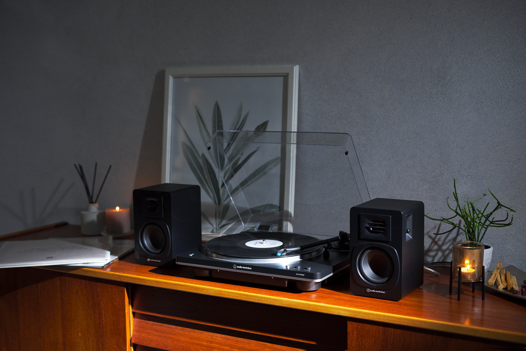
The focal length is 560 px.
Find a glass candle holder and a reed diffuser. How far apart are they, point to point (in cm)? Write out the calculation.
Glass candle holder: at (468, 260), depth ≈ 125.1 cm
Reed diffuser: at (93, 211), depth ≈ 173.6 cm
Gap in the image plane ≈ 99.2 cm
Depth gap = 173.6 - 125.1 = 48.5 cm
Total distance = sqrt(gap in the image plane^2 + depth gap^2) = sqrt(99.2^2 + 48.5^2) = 110.4 cm
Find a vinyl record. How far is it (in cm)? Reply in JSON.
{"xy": [257, 244], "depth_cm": 132.2}
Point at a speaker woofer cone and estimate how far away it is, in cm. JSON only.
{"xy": [375, 265], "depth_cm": 117.3}
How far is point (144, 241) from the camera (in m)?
1.379
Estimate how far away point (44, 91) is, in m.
1.892
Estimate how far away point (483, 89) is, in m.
1.374
